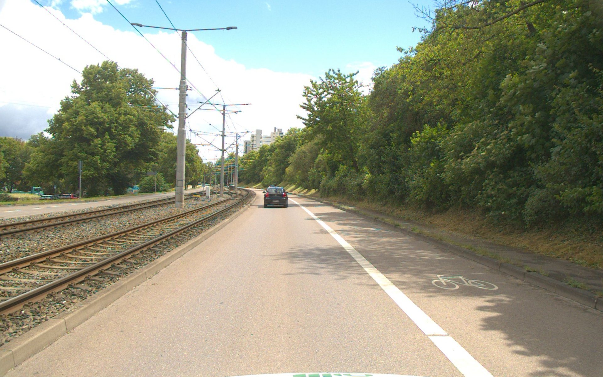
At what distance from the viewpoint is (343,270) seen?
31.5ft

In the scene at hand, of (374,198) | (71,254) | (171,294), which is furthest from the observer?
(374,198)

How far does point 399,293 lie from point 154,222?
530 inches

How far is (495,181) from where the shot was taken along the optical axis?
13389mm

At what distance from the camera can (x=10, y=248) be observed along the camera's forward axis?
37.1 feet

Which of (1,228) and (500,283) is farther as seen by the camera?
(1,228)

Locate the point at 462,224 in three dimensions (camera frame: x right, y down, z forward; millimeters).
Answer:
(5237, 1245, 17005)

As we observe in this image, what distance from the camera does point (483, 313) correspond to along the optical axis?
6.31 meters

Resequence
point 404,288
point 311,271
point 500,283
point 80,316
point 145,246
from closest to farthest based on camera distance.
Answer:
point 80,316 < point 404,288 < point 500,283 < point 311,271 < point 145,246

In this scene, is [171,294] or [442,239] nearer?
[171,294]

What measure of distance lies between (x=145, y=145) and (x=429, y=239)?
2075 inches

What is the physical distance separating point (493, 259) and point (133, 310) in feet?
23.2

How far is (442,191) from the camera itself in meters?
19.8

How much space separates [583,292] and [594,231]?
435cm

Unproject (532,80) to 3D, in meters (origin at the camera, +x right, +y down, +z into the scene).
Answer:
(5.67, -2.51, 12.73)

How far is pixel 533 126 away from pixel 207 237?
909 cm

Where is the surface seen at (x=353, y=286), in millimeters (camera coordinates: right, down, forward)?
(728, 1498, 7922)

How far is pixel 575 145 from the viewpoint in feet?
34.3

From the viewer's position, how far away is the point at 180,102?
3180 cm

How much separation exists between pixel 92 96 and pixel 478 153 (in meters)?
45.7

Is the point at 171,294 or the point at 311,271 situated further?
the point at 311,271

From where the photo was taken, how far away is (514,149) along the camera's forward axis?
13.3 m

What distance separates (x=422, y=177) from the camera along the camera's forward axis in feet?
71.3
